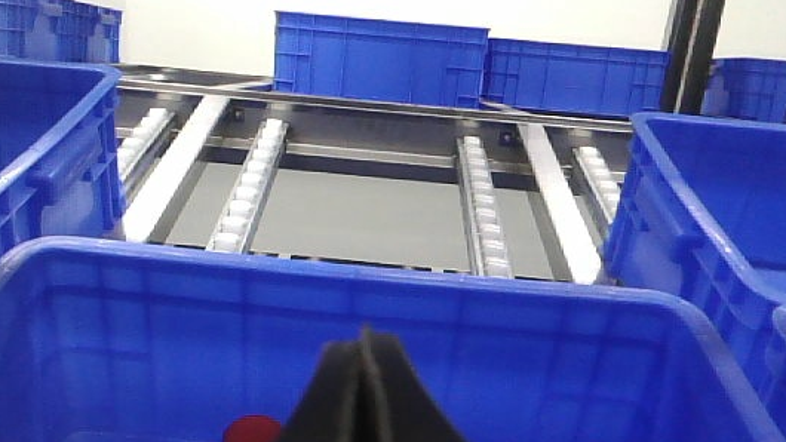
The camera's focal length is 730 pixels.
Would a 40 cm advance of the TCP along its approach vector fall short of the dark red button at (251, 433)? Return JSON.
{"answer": false}

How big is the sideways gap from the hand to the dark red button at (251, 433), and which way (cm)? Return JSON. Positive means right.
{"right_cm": -6.4}

